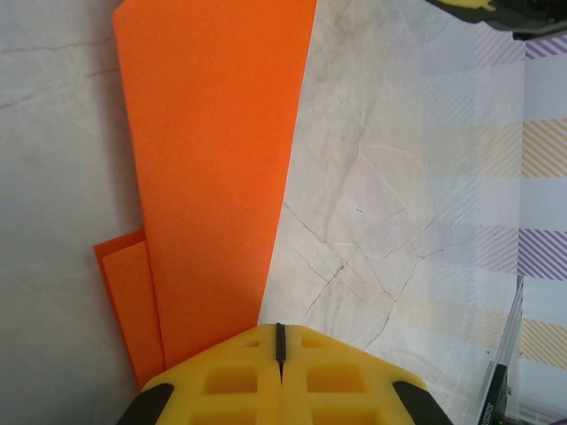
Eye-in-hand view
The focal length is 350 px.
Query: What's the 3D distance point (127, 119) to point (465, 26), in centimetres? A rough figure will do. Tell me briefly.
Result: 25 centimeters or so.
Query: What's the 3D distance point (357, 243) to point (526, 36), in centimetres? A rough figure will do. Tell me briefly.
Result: 11 centimeters or so.
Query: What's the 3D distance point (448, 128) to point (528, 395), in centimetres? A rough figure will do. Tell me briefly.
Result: 70 centimeters or so.
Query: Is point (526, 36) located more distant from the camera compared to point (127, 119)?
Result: Yes.
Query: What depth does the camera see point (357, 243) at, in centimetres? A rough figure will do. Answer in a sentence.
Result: Point (357, 243) sits about 14 centimeters away.
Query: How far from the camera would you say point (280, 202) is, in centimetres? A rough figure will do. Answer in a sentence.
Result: I'd say 9 centimeters.
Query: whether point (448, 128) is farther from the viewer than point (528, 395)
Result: No.
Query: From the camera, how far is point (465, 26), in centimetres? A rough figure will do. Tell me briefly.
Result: Depth: 23 centimeters.
